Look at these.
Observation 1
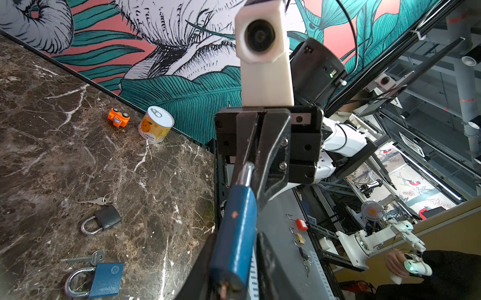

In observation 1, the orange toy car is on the left.
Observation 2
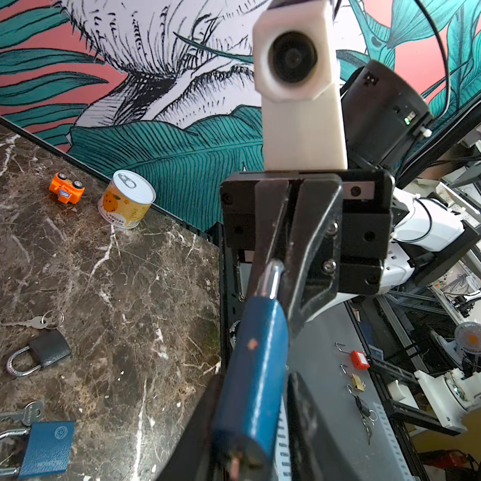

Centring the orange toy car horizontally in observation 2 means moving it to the right.
